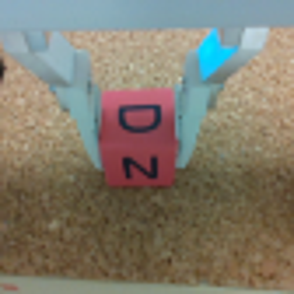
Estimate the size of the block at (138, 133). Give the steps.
True span ≈ 4.6 cm
Edges: (138, 92), (138, 183)
Apparent span = 183 − 92 = 91 px
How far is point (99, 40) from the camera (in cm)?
25.4
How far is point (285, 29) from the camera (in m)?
0.253
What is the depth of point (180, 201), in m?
0.182
